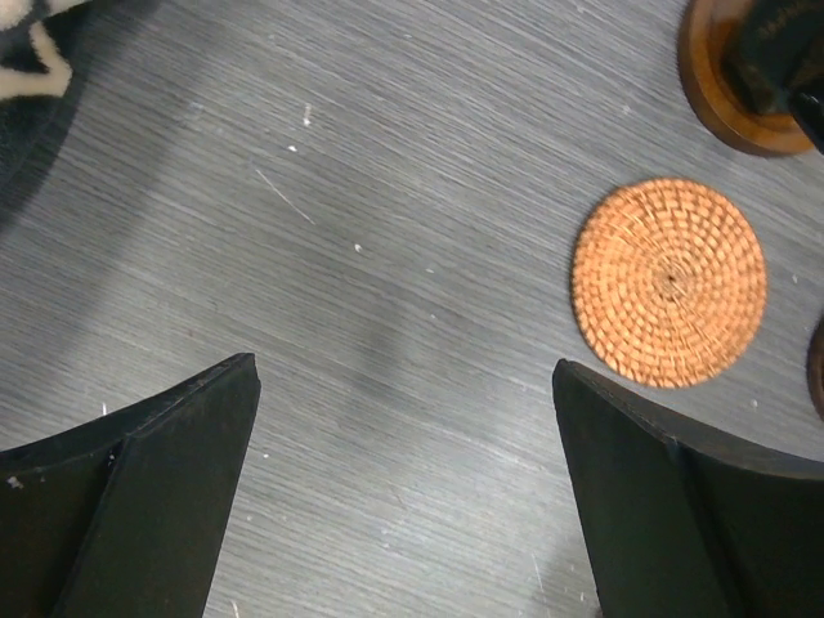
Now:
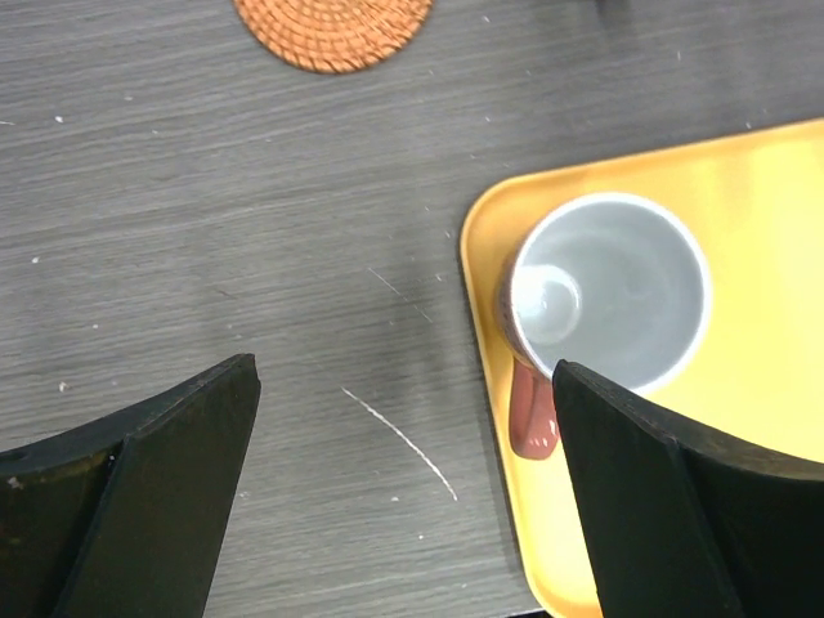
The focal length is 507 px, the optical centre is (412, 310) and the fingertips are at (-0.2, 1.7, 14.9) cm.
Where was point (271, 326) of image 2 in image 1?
[418, 552]
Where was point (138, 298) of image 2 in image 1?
[321, 455]
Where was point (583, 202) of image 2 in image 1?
out of view
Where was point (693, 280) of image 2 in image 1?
out of view
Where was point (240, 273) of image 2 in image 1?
[423, 490]
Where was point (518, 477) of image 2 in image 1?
out of view
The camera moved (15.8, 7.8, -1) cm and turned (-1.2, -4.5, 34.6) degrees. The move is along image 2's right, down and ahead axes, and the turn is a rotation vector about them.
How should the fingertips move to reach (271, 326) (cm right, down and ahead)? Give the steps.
In image 1: (418, 552)
Lens distortion: small
Without the rotation = (418, 552) rotated by (1.2, 4.5, -34.6) degrees = (590, 485)
Shift in x = 590 - 271 = 319 px
Pixels from centre = 590 - 412 = 178 px
Depth = (focal length * move right - pixels from centre * move ahead) / shift = (507 * 15.8 - 178 * (-1)) / 319 = (8010.6 - (-178)) / 319 = 8188.6 / 319 = 25.7 cm
Right of the camera = (x - centre x) * depth / focal length = (271 - 412) * 25.7 / 507 = -7.1 cm
Down from the camera = (y - centre y) * depth / focal length = (326 - 310) * 25.7 / 507 = 0.8 cm
Offset = (right, down, depth) - fingertips = (-7.1, 0.8, 25.7) - (-0.2, 1.7, 14.9) = (-6.9, -0.9, 10.8) cm
Between the fingers? no
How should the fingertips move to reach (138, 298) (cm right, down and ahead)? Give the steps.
In image 1: (321, 455)
Lens distortion: small
Without the rotation = (321, 455) rotated by (1.2, 4.5, -34.6) degrees = (454, 458)
Shift in x = 454 - 138 = 316 px
Pixels from centre = 454 - 412 = 42 px
Depth = (focal length * move right - pixels from centre * move ahead) / shift = (507 * 15.8 - 42 * (-1)) / 316 = (8010.6 - (-42)) / 316 = 8052.6 / 316 = 25.5 cm
Right of the camera = (x - centre x) * depth / focal length = (138 - 412) * 25.5 / 507 = -13.8 cm
Down from the camera = (y - centre y) * depth / focal length = (298 - 310) * 25.5 / 507 = -0.6 cm
Offset = (right, down, depth) - fingertips = (-13.8, -0.6, 25.5) - (-0.2, 1.7, 14.9) = (-13.6, -2.3, 10.6) cm
Between the fingers? no
